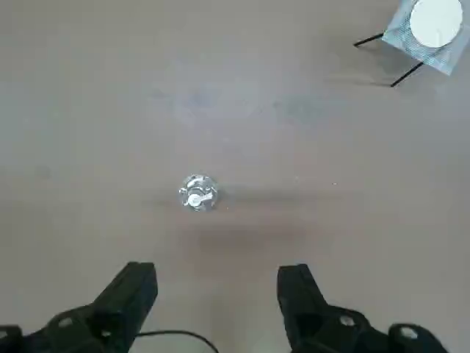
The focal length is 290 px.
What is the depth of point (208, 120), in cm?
58.6
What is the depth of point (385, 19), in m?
0.57
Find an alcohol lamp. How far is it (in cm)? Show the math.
Pixel: (198, 193)
Opposite edges: (179, 192), (217, 192)
Span in pixels = 217 - 179 = 38 px
Actual span ≈ 8.1 cm
Depth = focal length × actual span / span in pixels = 290 × 8.1 / 38 = 61.8 cm
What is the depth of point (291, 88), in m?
0.58
